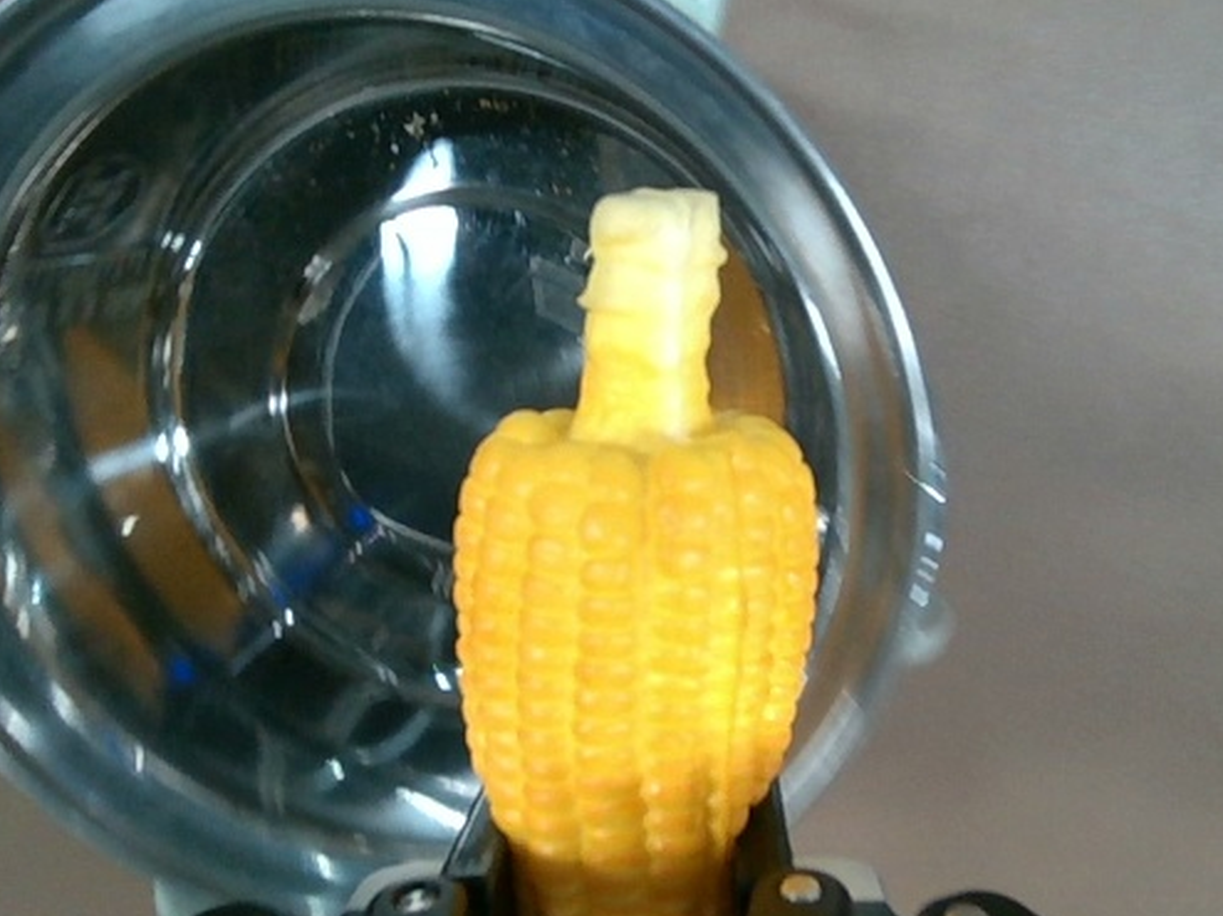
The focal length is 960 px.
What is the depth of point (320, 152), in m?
0.268
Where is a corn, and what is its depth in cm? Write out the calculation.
Location: (637, 528)
Endpoints: (461, 620), (810, 620)
Span in the image = 810 - 461 = 349 px
Actual span ≈ 4.8 cm
Depth = focal length · actual span / span in the image = 960 · 4.8 / 349 = 13.2 cm
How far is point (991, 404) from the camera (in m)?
0.327
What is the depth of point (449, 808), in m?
0.269
